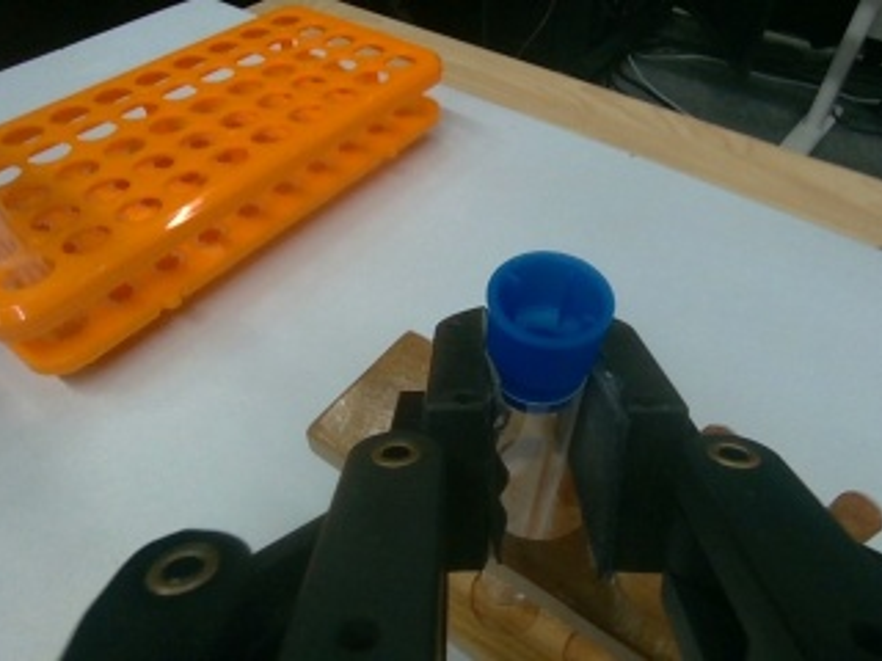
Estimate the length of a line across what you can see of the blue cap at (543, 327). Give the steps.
True span ≈ 1.5 cm
Opposite edges: (489, 325), (605, 331)
Span in the image = √((605 - 489)² + (331 - 325)²) = 116 px
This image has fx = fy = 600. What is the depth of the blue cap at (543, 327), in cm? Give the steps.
Depth = focal length × true span / span in the image = 600 × 1.5 / 116 = 7.8 cm
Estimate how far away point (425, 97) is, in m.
0.338
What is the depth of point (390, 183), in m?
0.324
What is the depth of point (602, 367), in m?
0.085
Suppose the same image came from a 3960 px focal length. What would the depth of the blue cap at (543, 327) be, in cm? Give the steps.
Depth = focal length × true span / span in the image = 3960 × 1.5 / 116 = 51.2 cm
